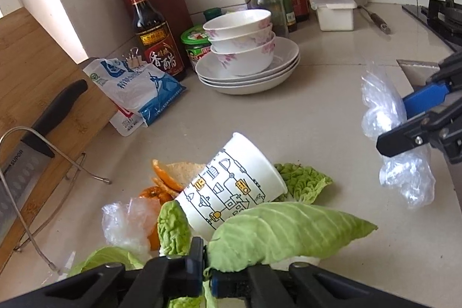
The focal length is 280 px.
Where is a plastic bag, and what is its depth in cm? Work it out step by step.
Pixel: (127, 226)
Endpoints: (123, 248), (133, 198)
Size in pixels = √((133 - 123)² + (248 - 198)²) = 51 px
True size ≈ 4.5 cm
Distance = focal length × true size / size in pixels = 280 × 4.5 / 51 = 24.7 cm
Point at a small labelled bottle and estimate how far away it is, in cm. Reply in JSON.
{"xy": [150, 24], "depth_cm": 46.6}
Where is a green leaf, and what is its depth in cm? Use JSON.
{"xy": [270, 232], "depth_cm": 11.3}
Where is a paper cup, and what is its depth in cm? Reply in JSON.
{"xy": [239, 178], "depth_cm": 22.1}
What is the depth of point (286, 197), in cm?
25.6
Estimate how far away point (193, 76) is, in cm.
54.7
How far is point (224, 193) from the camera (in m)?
0.223
